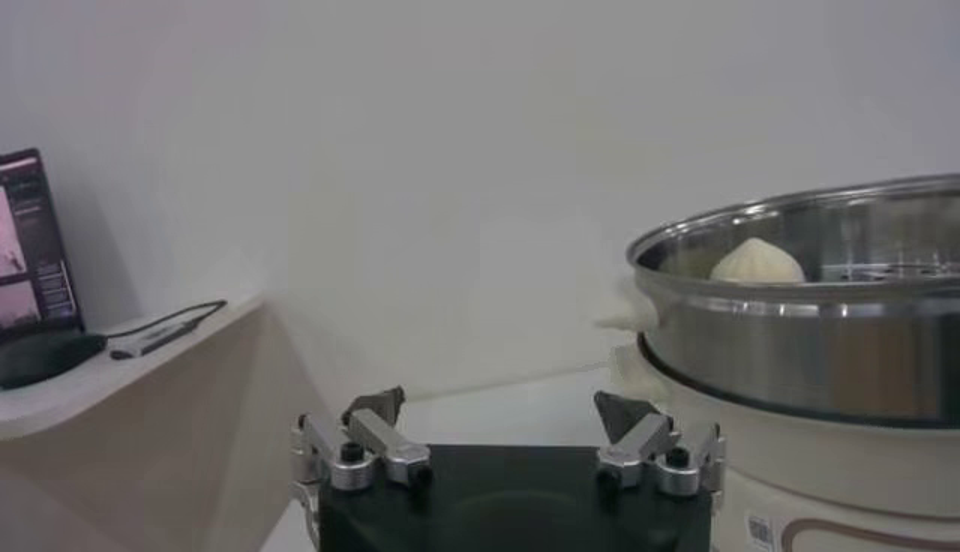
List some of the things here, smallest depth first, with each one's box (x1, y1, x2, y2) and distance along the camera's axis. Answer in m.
1. metal steamer pot: [628, 176, 960, 429], 0.225 m
2. white electric cooker: [610, 174, 960, 552], 0.239 m
3. white steamed bun: [710, 238, 806, 284], 0.406 m
4. black computer mouse: [0, 332, 106, 390], 0.488 m

